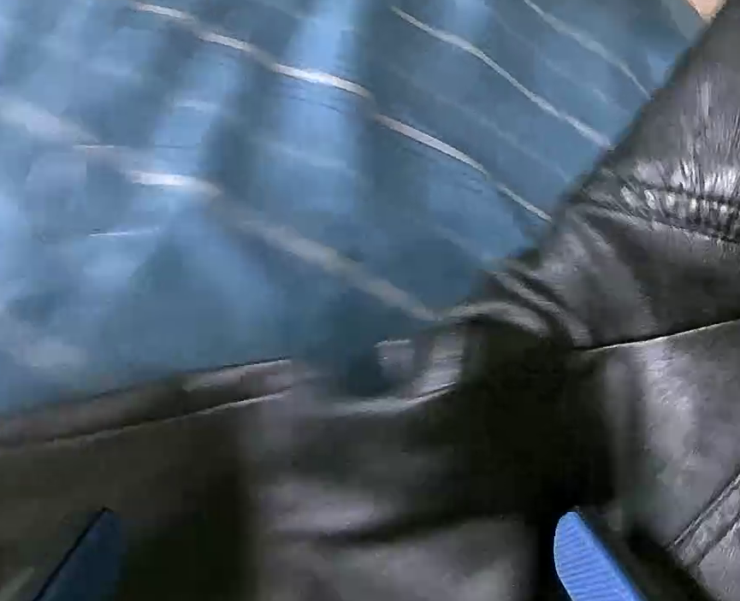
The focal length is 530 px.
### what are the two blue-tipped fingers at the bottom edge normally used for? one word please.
gripping

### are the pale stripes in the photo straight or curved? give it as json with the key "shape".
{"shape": "curved"}

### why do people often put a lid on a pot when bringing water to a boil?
it keeps the heat in so the water boils faster.

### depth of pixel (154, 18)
6.6 inches

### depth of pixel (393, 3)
8.3 inches

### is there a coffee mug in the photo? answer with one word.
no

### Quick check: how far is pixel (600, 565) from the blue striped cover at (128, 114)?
7.1 inches

